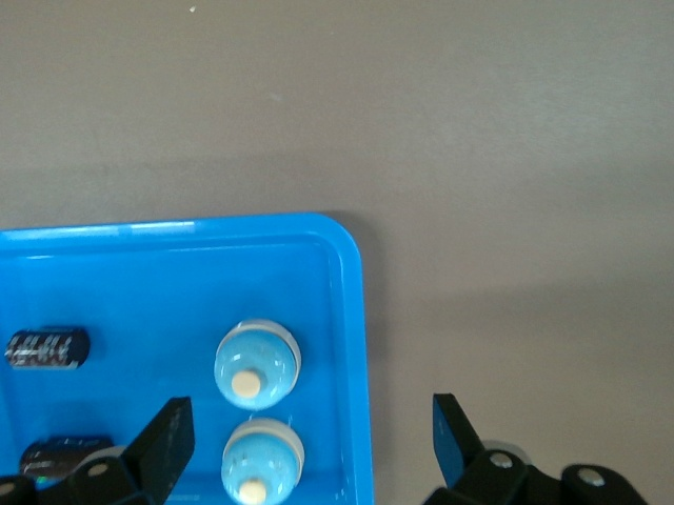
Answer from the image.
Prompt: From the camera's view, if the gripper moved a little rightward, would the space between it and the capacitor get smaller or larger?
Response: Larger.

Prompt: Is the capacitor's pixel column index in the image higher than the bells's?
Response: No.

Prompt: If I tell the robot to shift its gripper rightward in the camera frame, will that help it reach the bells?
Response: No.

